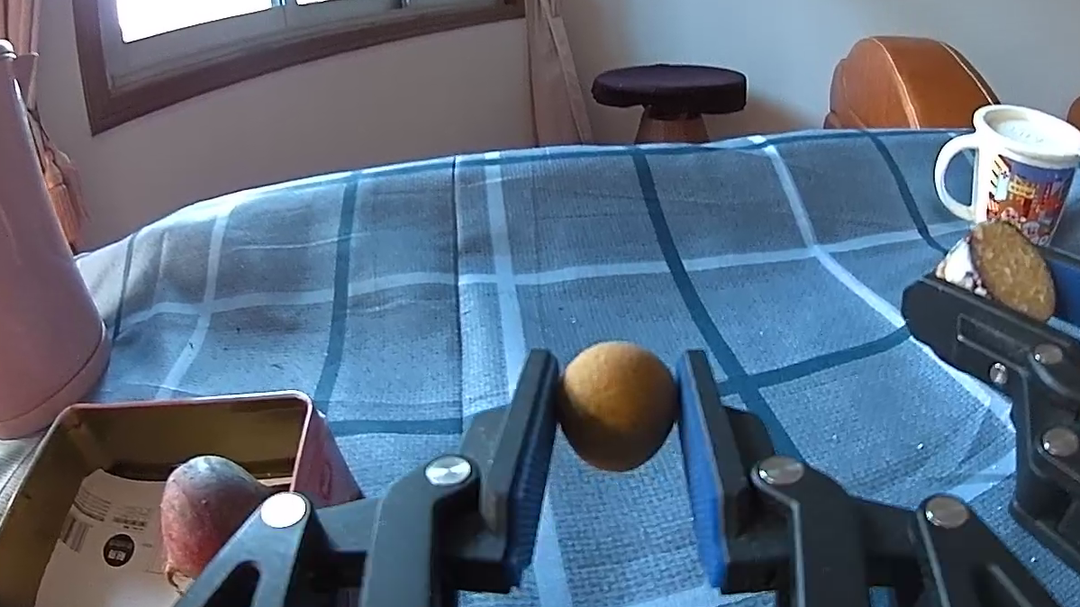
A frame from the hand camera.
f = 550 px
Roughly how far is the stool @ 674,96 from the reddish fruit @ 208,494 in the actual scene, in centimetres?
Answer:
195.9 cm
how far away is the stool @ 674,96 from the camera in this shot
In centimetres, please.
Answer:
197.0 cm
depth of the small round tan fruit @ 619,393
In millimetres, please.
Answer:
105 mm
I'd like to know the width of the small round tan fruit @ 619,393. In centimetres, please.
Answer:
2.4 cm
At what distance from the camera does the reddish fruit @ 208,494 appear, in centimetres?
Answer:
12.7 cm
